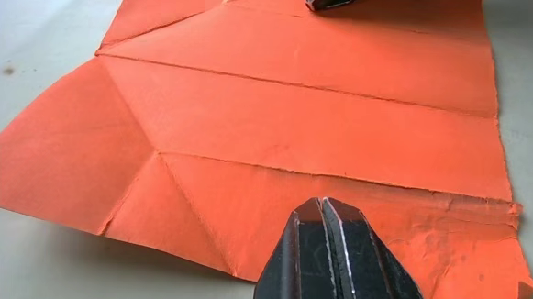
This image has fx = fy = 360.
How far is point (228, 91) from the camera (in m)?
0.125
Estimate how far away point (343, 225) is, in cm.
7.2
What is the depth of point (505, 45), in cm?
14.4
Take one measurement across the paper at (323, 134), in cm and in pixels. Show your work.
Real span: about 14.5 cm
Edge pixels: (25, 108), (503, 150)
Span in pixels = sqrt((503 - 25)^2 + (150 - 108)^2) = 480 px
